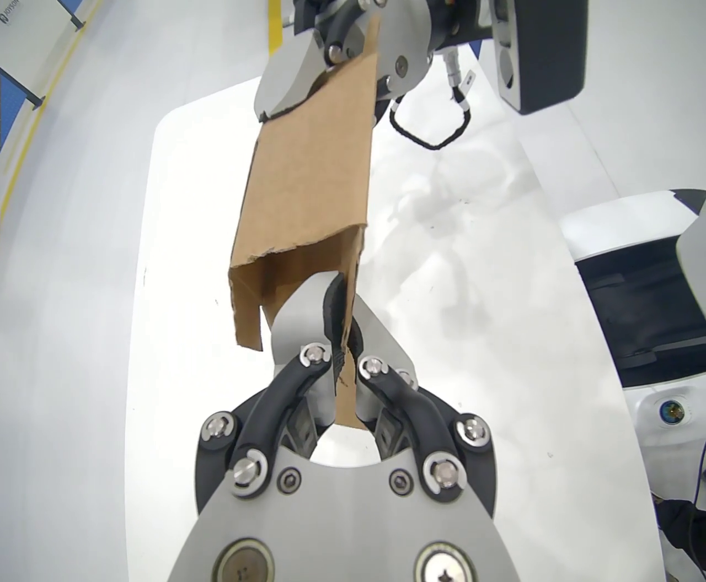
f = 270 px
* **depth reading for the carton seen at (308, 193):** 0.11 meters
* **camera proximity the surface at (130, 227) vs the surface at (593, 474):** The surface at (593, 474)
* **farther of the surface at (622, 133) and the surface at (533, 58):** The surface at (622, 133)
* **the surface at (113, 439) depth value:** 1.10 meters
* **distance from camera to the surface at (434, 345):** 0.29 meters
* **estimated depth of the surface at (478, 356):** 0.28 meters
